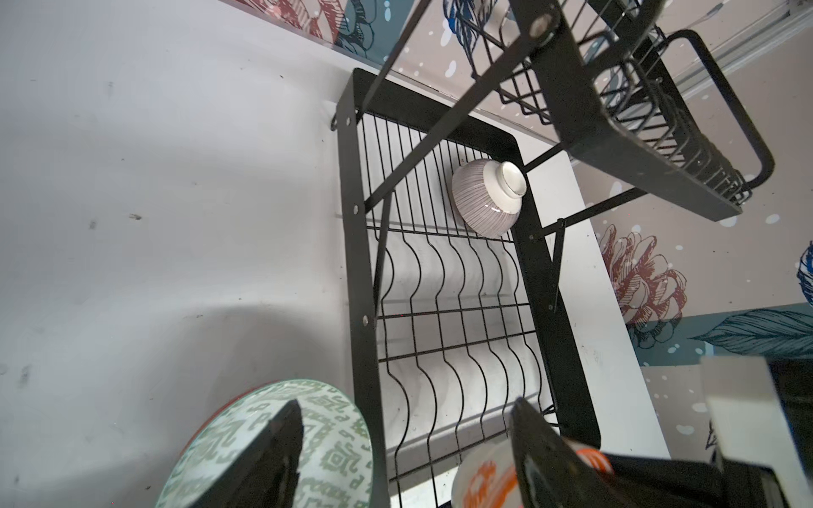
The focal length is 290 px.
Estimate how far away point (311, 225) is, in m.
0.299
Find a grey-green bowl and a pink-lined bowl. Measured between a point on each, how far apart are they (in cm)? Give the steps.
Grey-green bowl: pixel (335, 440), depth ≈ 21.1 cm
Pink-lined bowl: pixel (488, 198), depth ≈ 36.8 cm
Offset in the image plane ≈ 25.0 cm
Depth offset = 36.8 − 21.1 = 15.7 cm
Distance = √(offset in the image plane² + depth offset²) = √(25.0² + 15.7²) = 29.5 cm
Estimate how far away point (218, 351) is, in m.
0.225
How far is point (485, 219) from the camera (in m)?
0.376
